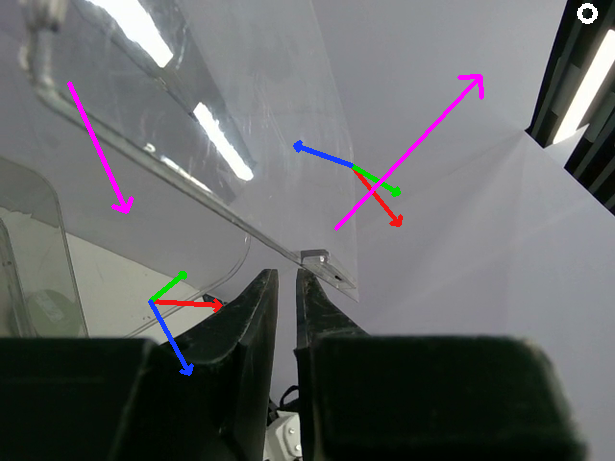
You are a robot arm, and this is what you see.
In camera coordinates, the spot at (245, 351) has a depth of 7.4 cm.
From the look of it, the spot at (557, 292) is 84.2 cm from the camera.
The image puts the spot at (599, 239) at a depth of 85.6 cm.
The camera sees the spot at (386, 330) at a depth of 94.3 cm.
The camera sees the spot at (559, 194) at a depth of 91.7 cm.
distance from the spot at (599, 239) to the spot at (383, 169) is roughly 51.8 cm
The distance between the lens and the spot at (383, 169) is 87.2 cm.
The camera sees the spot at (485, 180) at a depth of 97.9 cm.
